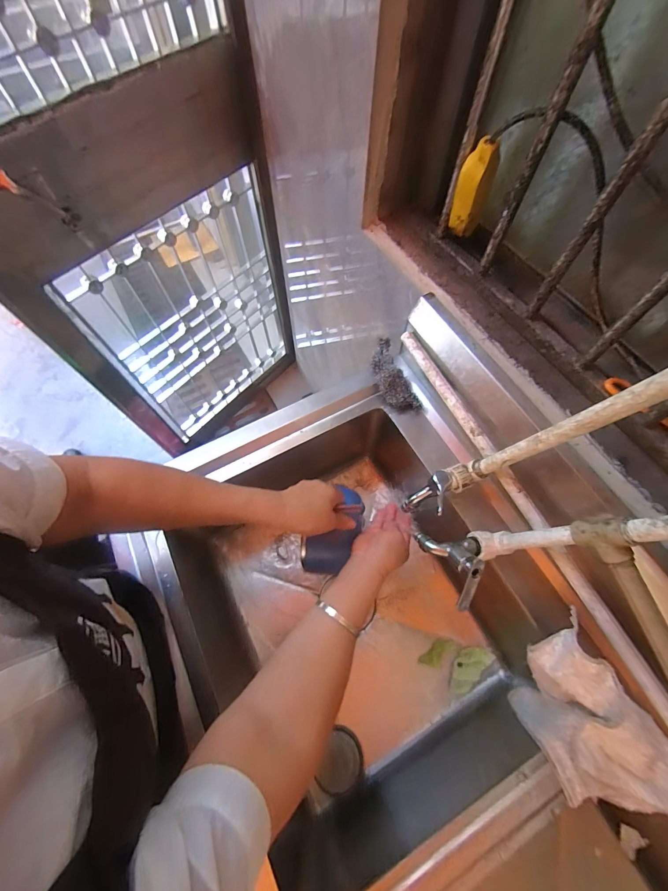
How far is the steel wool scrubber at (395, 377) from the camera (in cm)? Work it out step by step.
Edges: (379, 337), (415, 411)
Real size ≈ 14.3 cm
Size in pixels = √((415 − 379)² + (411 − 337)²) = 82 px
Focal length ≈ 340 px
Distance from the camera = focal length × real size ÷ size in pixels = 340 × 14.3 ÷ 82 = 59.3 cm
